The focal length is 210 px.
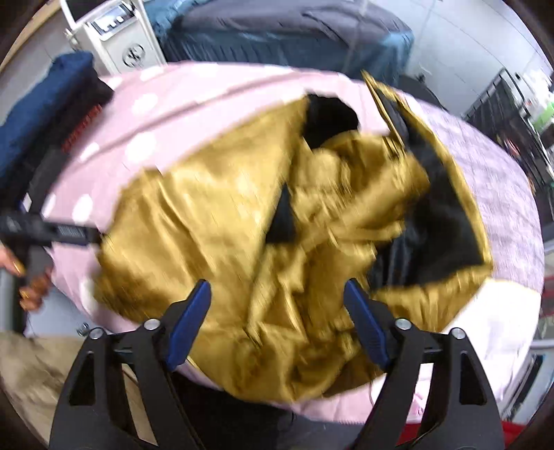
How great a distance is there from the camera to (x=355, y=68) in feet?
2.404

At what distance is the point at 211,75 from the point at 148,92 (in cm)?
19.2

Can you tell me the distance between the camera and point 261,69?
17.52 inches

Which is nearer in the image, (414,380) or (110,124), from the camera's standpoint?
(414,380)

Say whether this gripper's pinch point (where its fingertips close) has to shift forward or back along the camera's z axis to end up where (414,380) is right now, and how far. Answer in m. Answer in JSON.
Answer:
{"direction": "back", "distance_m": 0.092}

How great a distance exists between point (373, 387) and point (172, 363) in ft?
0.929

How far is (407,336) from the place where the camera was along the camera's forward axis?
56 millimetres

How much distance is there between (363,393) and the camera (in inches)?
7.82

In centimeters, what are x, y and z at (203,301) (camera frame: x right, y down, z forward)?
(-3.4, 3.5, 9.4)

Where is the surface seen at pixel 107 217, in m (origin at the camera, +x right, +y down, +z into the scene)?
(-0.318, -0.018, 0.311)

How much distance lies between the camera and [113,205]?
32.0 cm

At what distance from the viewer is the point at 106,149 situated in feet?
1.220

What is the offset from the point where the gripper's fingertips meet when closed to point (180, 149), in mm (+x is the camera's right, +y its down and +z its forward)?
(-180, -185, 225)

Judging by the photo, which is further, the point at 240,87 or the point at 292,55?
the point at 292,55

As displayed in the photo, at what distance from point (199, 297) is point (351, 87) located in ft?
1.764

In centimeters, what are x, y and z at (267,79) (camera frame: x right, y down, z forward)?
(-1.7, -36.0, 42.4)

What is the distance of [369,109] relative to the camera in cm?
37.7

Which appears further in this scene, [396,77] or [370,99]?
[396,77]

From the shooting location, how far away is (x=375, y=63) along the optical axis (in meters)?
0.685

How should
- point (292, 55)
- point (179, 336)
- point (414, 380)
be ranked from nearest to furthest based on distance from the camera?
point (414, 380) < point (179, 336) < point (292, 55)

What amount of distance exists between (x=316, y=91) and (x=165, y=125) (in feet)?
1.134

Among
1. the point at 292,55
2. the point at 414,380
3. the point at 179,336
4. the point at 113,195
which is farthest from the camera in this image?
the point at 292,55

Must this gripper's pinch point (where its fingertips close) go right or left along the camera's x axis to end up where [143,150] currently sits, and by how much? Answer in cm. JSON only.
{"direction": "left", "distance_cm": 27.5}

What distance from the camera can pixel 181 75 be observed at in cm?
44.8

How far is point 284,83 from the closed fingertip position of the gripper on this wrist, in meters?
0.472

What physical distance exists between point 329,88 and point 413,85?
0.854 m

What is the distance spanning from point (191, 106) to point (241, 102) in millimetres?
118
